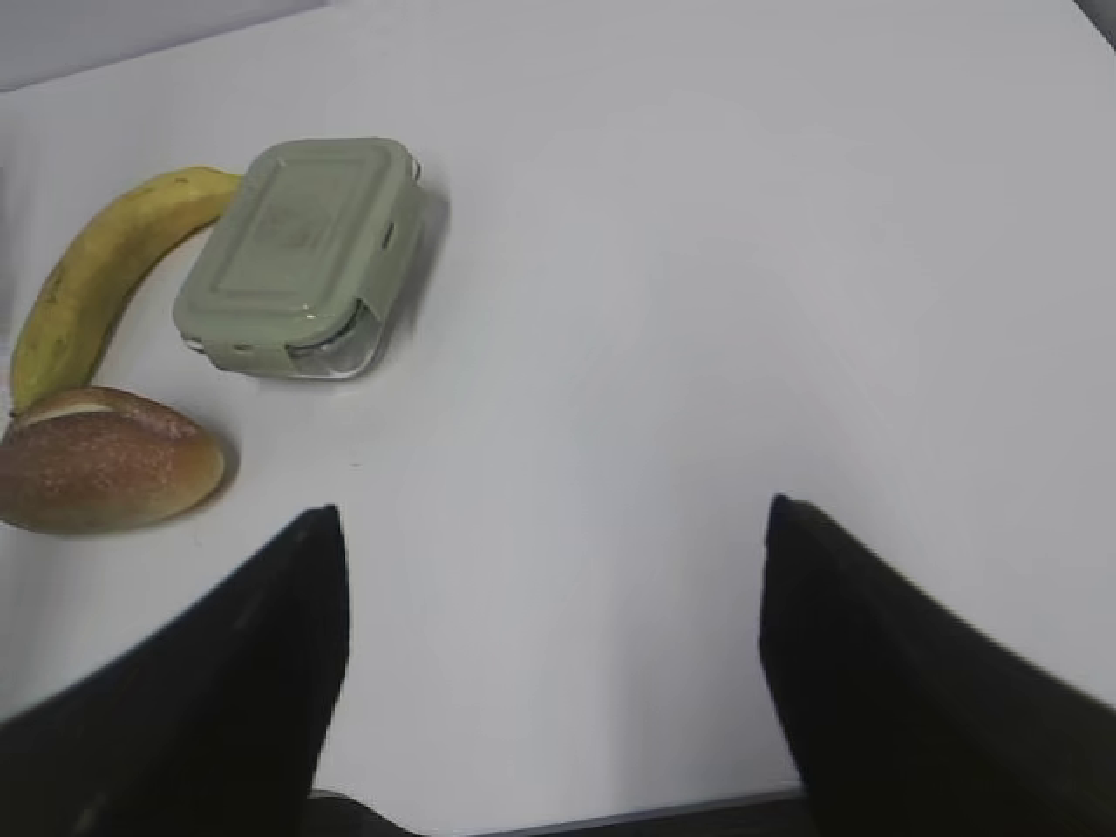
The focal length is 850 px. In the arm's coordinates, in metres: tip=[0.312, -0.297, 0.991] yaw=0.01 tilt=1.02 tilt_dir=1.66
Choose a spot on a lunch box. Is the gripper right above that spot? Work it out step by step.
Lunch box: pixel (299, 253)
Spot straight below the gripper: (625, 804)
Gap right in the picture ≈ -0.144 m
Gap up in the picture ≈ 0.241 m
Picture right, in the arm's axes = (cos(yaw), sin(yaw)) = (cos(0.01), sin(0.01)) = (1.000, 0.010)
Picture up, in the arm's axes = (-sin(yaw), cos(yaw)) = (-0.010, 1.000)
Move = gap right × picture right + gap up × picture up = -0.144 × (1.000, 0.010) + 0.241 × (-0.010, 1.000) = (-0.146, 0.240) m
Goal = tip + move = (0.312, -0.297) + (-0.146, 0.240) = (0.166, -0.057) m
Distance to move = √((-0.146)² + 0.240²) = 0.281 m
Lined up (within 0.02 m)? 0.281 ≥ 0.02, so no
